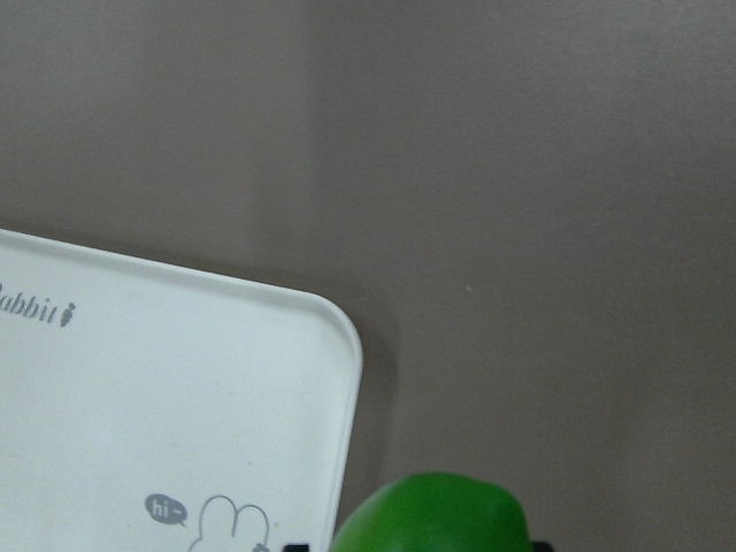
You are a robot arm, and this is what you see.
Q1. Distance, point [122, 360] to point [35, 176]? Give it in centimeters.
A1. 14.5 centimeters.

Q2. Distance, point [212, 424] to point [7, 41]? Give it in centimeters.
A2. 30.7 centimeters.

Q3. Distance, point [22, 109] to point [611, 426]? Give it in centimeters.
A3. 40.9 centimeters.

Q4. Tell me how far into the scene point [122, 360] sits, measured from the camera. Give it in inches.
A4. 12.4 inches.

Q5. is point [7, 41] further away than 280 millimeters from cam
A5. Yes.

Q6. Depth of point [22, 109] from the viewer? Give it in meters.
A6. 0.361 meters.

